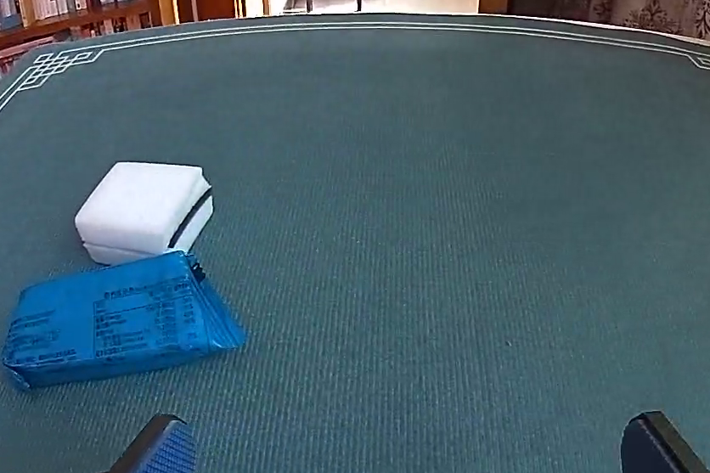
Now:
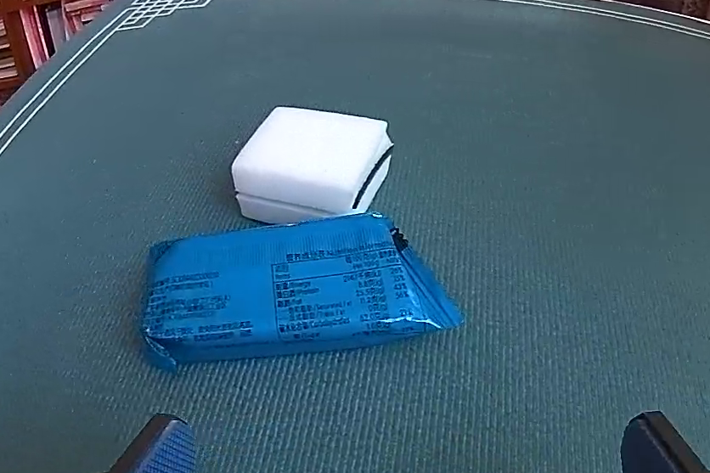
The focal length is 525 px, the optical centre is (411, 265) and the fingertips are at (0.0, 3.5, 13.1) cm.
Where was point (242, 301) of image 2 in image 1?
[70, 333]
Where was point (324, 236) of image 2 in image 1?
[135, 275]
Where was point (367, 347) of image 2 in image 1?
[173, 367]
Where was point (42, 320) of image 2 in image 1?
out of view
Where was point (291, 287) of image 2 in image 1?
[106, 319]
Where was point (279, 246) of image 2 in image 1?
[101, 286]
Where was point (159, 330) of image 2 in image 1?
[12, 360]
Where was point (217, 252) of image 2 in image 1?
[57, 293]
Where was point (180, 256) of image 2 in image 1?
[31, 299]
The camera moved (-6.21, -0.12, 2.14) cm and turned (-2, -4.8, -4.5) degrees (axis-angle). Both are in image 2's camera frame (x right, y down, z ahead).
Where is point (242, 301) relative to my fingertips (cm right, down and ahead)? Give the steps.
Same point in image 1: (70, 333)
Lens distortion: too large to triangulate
Depth by eye ≈ 15.4 cm
Right of the camera ≈ -5.2 cm
Down from the camera ≈ 1.1 cm
Offset = (right, down, depth) - fingertips = (-5.2, 1.1, 15.4) - (0.0, 3.5, 13.1) = (-5.2, -2.4, 2.3) cm
If I closed now, would that point be between the fingertips? no
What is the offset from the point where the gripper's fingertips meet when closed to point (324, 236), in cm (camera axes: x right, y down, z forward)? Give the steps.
Same point in image 1: (135, 275)
Lens distortion: too large to triangulate
Depth by eye ≈ 17.0 cm
Right of the camera = (x - centre x) · depth / focal length = (324 - 411) · 17.0 / 525 = -2.8 cm
Down from the camera = (y - centre y) · depth / focal length = (236 - 265) · 17.0 / 525 = -0.9 cm
Offset = (right, down, depth) - fingertips = (-2.8, -0.9, 17.0) - (0.0, 3.5, 13.1) = (-2.8, -4.4, 3.9) cm
If I closed now, would that point be between the fingertips? no
